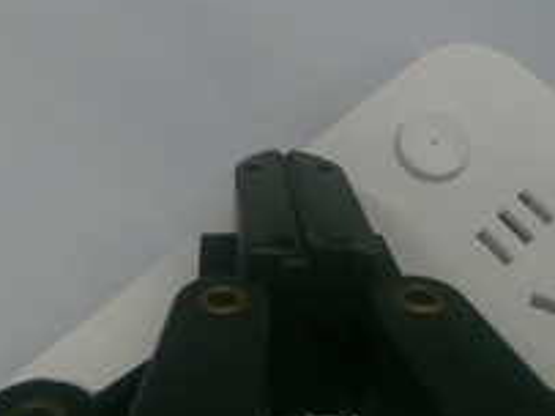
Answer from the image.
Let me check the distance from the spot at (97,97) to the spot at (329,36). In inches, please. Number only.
2.6
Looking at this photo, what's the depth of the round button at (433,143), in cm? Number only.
12.2
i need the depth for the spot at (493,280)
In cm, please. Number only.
11.5
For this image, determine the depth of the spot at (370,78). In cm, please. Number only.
16.5
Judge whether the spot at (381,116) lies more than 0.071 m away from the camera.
yes
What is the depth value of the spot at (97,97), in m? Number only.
0.152
